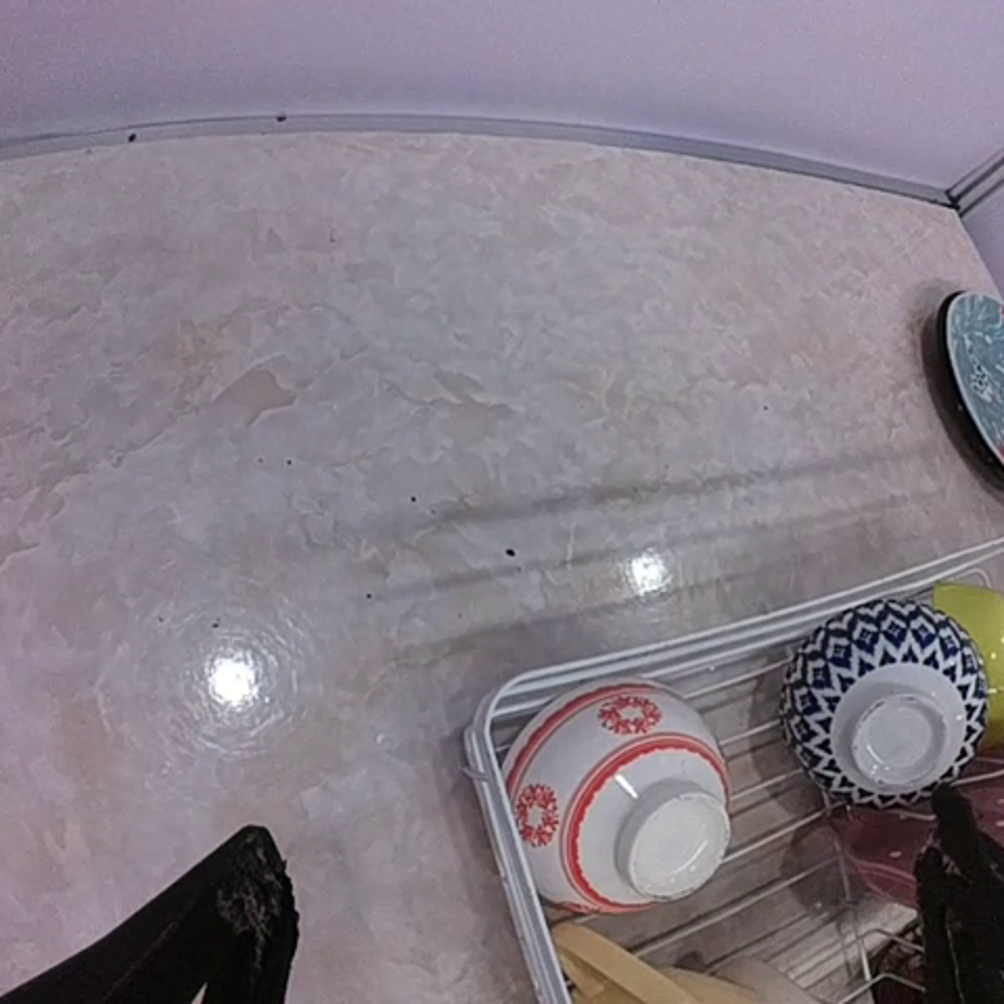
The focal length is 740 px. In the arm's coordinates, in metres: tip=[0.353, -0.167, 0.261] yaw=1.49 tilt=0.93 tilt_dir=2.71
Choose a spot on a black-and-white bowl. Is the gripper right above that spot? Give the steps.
Black-and-white bowl: pixel (883, 701)
Going straight down, the gripper lands at: (364, 815)
Gap right in the picture ≈ 0.218 m
Gap up in the picture ≈ 0.046 m
Picture right, in the arm's axes = (cos(yaw), sin(yaw)) = (cos(1.49), sin(1.49)) = (0.081, 0.997)
Picture up, in the arm's axes = (-sin(yaw), cos(yaw)) = (-0.997, 0.081)
Move = gap right × picture right + gap up × picture up = 0.218 × (0.081, 0.997) + 0.046 × (-0.997, 0.081) = (-0.028, 0.221) m
Goal = tip + move = (0.353, -0.167) + (-0.028, 0.221) = (0.325, 0.054) m
Distance to move = √((-0.028)² + 0.221²) = 0.223 m
Lined up (within 0.02 m)? 0.223 ≥ 0.02, so no
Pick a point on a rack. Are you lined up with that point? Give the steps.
Rack: pixel (785, 904)
Going straight down, the gripper lands at: (364, 815)
Gap right in the picture ≈ 0.237 m
Gap up in the picture ≈ -0.061 m
Picture right, in the arm's axes = (cos(yaw), sin(yaw)) = (cos(1.49), sin(1.49)) = (0.081, 0.997)
Picture up, in the arm's axes = (-sin(yaw), cos(yaw)) = (-0.997, 0.081)
Move = gap right × picture right + gap up × picture up = 0.237 × (0.081, 0.997) + (-0.061) × (-0.997, 0.081) = (0.080, 0.231) m
Goal = tip + move = (0.353, -0.167) + (0.080, 0.231) = (0.433, 0.064) m
Distance to move = √(0.080² + 0.231²) = 0.244 m
Lined up (within 0.02 m)? 0.244 ≥ 0.02, so no
